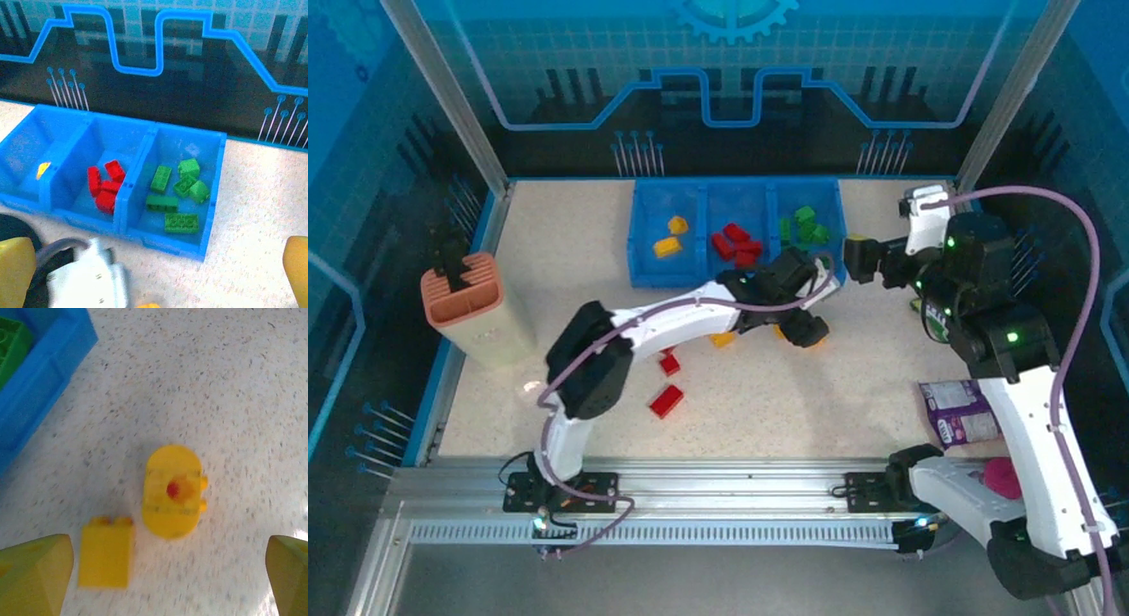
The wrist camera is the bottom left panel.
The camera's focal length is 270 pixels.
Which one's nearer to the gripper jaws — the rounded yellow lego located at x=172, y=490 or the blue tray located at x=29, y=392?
The rounded yellow lego
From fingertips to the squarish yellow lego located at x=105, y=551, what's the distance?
0.088 meters
